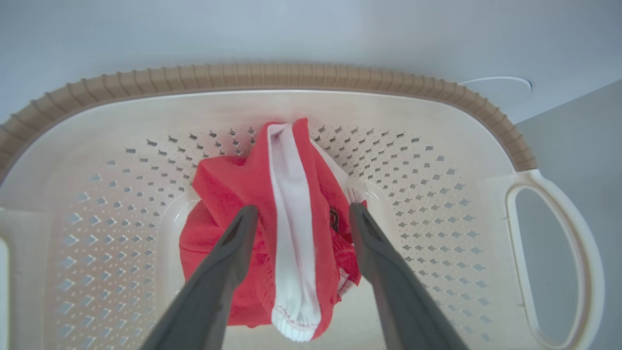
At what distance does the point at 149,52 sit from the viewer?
112 mm

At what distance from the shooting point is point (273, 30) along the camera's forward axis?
11.1 centimetres

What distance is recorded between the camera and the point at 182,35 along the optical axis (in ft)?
0.355

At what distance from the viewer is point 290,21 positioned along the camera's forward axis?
0.107 m

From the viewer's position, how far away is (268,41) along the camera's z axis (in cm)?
11.6

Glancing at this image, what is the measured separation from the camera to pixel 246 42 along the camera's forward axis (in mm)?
115

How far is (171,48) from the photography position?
0.112 m
